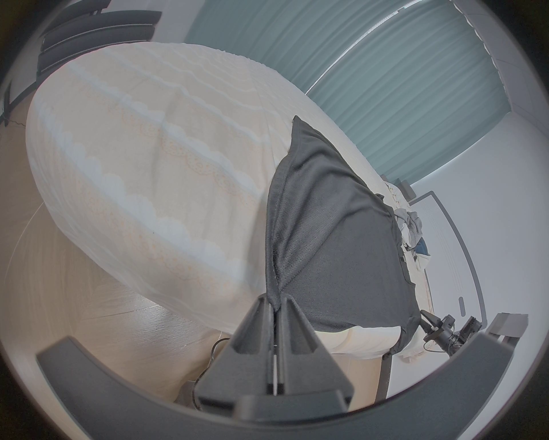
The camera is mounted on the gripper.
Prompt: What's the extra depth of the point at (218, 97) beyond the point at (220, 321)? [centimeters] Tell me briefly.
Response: About 6 cm further away.

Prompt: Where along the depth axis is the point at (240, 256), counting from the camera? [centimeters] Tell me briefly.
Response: About 11 cm from the camera.

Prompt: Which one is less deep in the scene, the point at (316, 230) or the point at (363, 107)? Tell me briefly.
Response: Closer: the point at (316, 230)

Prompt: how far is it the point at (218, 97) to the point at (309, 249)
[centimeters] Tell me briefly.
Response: Around 25 cm.

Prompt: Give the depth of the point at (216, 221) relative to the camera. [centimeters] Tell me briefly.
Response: Its depth is about 11 cm.

